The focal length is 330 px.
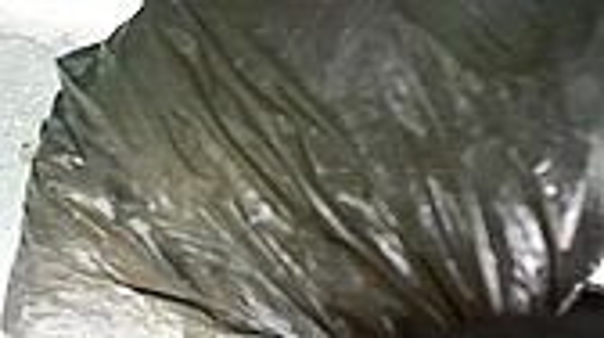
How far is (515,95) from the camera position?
13.2 cm

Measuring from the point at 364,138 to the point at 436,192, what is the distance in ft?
0.114

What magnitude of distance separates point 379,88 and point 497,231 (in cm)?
7.3

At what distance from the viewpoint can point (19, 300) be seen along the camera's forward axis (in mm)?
161

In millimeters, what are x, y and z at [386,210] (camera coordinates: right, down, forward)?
(33, 16, 128)

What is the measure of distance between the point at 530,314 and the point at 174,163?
148 millimetres

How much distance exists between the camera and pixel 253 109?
0.141 m

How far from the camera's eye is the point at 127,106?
0.152 m

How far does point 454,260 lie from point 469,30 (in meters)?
0.096

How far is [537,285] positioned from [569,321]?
0.052 feet

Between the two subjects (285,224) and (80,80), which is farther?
(80,80)

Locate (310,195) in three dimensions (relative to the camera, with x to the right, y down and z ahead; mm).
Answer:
(4, 11, 132)

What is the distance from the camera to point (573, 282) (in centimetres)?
12.9

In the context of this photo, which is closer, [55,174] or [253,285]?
[253,285]

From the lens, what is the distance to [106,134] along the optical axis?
0.499 ft

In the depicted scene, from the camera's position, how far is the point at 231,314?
0.153m

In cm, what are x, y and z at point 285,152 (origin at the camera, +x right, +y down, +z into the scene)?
(-0.7, -0.7, 13.5)

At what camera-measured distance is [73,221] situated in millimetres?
165

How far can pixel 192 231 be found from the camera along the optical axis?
0.464 ft

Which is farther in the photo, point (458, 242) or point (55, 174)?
point (55, 174)

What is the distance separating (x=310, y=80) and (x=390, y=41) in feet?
0.124
